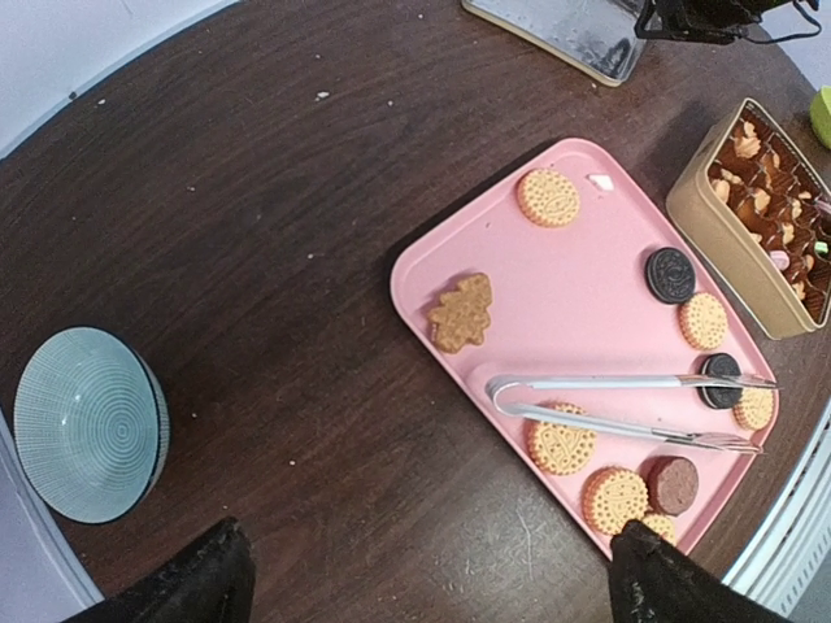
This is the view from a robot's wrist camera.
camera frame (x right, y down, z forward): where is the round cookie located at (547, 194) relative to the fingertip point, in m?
(0.087, -0.149, 0.210)

